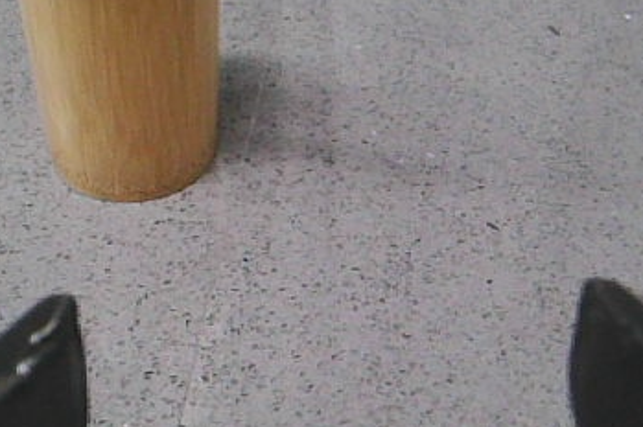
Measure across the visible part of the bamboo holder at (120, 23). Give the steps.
True size ~ 7.7 cm
Edge pixels: (26, 33), (218, 33)
Size in pixels = 218 - 26 = 192 px
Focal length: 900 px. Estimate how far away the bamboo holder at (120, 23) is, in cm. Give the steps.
Distance = focal length * true size / size in pixels = 900 * 7.7 / 192 = 36.1 cm
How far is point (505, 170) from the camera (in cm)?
45.3
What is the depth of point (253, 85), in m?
0.487
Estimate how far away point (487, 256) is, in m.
0.407
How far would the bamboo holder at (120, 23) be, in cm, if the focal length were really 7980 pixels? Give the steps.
Distance = focal length * true size / size in pixels = 7980 * 7.7 / 192 = 320.0 cm
